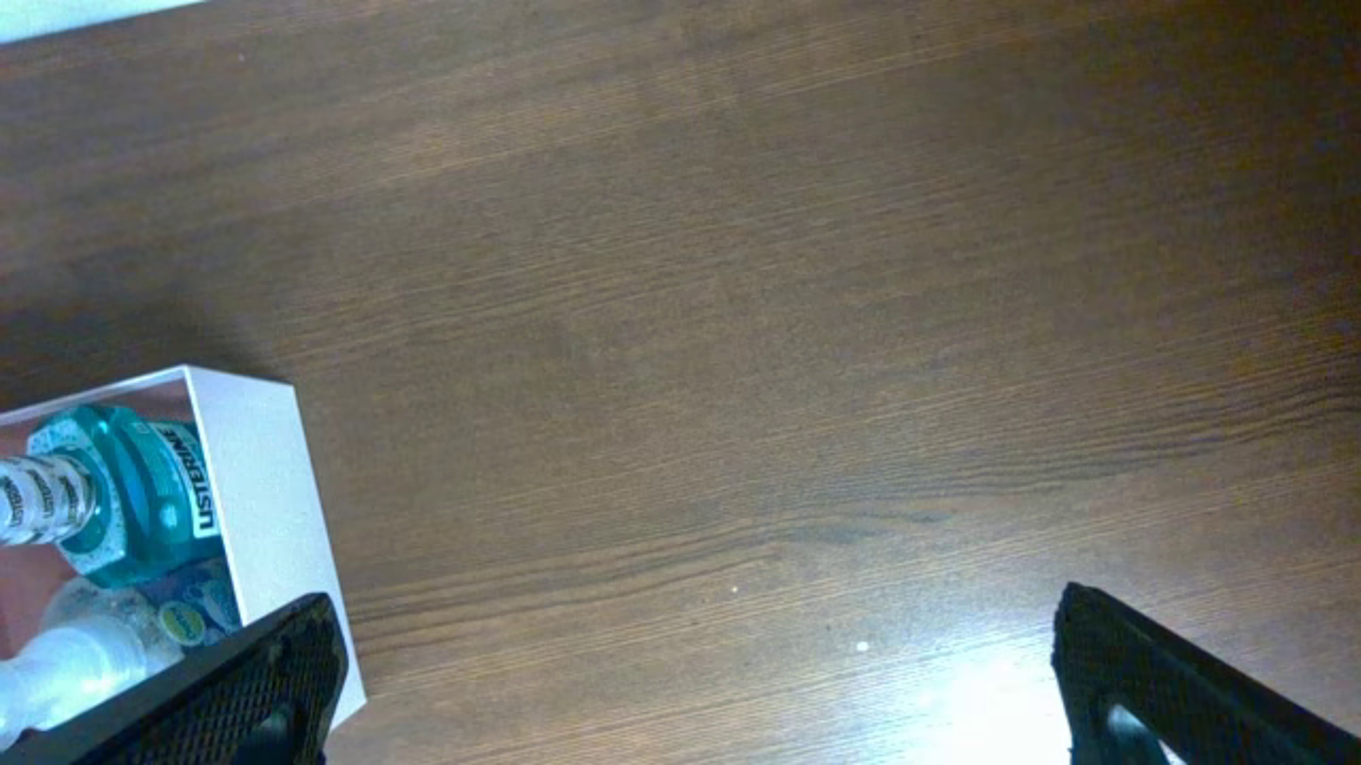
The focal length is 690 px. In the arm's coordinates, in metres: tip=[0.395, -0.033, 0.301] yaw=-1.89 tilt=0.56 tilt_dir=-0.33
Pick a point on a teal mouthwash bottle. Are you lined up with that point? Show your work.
Teal mouthwash bottle: pixel (107, 496)
Spot straight below the gripper: (671, 510)
Error right in the image ~ -0.229 m
Error up in the image ~ 0.010 m
Image right, in the arm's axes = (cos(yaw), sin(yaw)) = (cos(-1.89), sin(-1.89)) = (-0.314, -0.949)
Image up, in the arm's axes = (-sin(yaw), cos(yaw)) = (0.949, -0.314)
Move = error right * image right + error up * image up = -0.229 * (-0.314, -0.949) + 0.010 * (0.949, -0.314) = (0.081, 0.214) m
Target = tip + move = (0.395, -0.033) + (0.081, 0.214) = (0.476, 0.181) m
Distance to move = sqrt(0.081**2 + 0.214**2) = 0.229 m
Lined up (within 0.02 m)? 0.229 >= 0.02, so no
